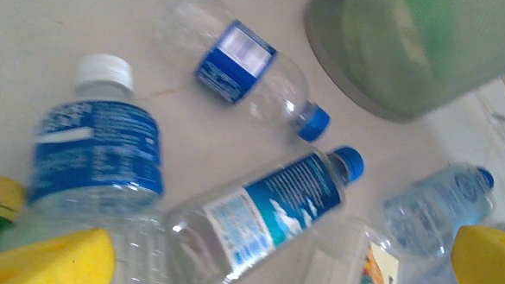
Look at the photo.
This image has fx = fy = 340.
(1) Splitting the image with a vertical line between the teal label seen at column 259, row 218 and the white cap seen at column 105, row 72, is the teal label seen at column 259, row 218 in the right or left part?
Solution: right
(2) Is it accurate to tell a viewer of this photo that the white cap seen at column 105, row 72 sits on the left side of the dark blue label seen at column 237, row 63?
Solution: yes
